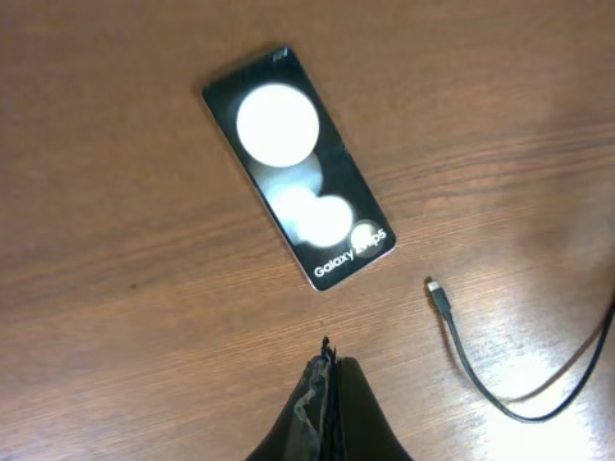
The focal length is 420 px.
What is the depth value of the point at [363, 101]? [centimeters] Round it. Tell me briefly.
Close to 31 cm.
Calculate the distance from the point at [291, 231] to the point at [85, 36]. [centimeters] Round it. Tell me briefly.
Estimated: 19 cm.
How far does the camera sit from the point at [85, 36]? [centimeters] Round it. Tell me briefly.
About 29 cm from the camera.
